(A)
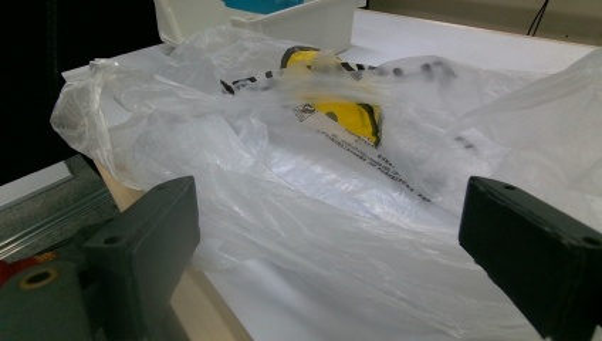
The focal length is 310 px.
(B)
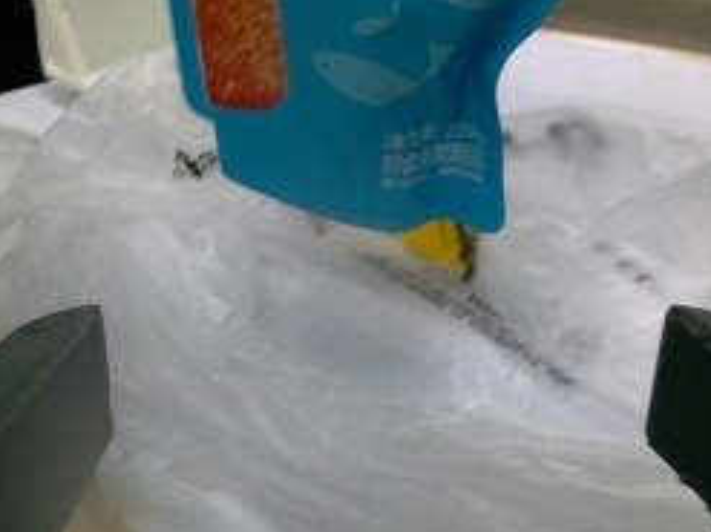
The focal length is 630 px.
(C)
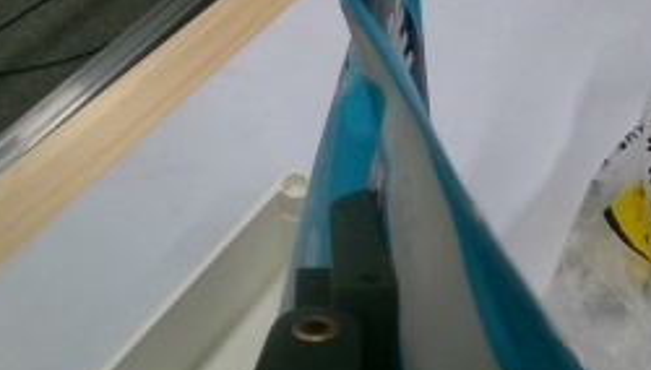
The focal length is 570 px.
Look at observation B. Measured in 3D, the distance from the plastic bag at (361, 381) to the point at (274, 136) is 10 cm.
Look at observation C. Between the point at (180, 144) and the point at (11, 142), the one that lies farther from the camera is the point at (11, 142).
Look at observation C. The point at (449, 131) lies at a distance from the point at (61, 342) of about 32 cm.
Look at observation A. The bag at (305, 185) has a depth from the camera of 23 cm.
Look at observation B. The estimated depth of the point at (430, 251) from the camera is 28 cm.
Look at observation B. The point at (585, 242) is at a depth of 30 cm.
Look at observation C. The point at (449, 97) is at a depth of 47 cm.
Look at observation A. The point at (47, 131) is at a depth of 122 cm.
